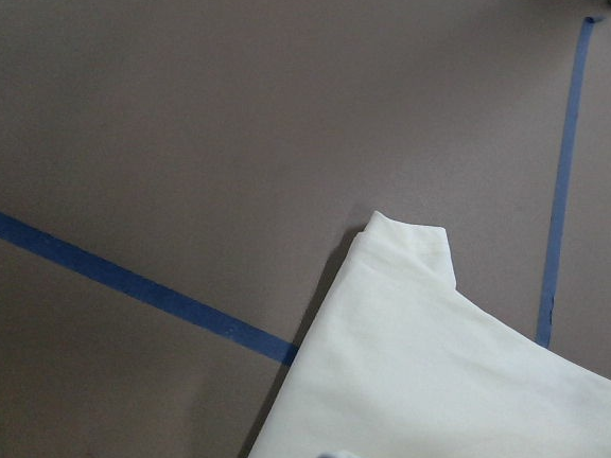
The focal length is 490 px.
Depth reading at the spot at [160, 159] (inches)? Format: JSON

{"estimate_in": 9.6}

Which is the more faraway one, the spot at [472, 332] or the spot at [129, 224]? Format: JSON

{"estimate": "spot at [472, 332]"}

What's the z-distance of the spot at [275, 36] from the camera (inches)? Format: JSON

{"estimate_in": 11.5}

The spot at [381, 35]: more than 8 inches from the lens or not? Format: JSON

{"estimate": true}

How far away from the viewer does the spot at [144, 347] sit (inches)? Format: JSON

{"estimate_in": 8.4}

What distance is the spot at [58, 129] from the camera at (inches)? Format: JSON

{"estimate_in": 9.2}

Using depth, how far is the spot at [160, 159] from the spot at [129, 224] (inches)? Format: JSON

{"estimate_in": 1.5}

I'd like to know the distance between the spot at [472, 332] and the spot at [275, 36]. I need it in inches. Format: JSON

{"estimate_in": 8.0}

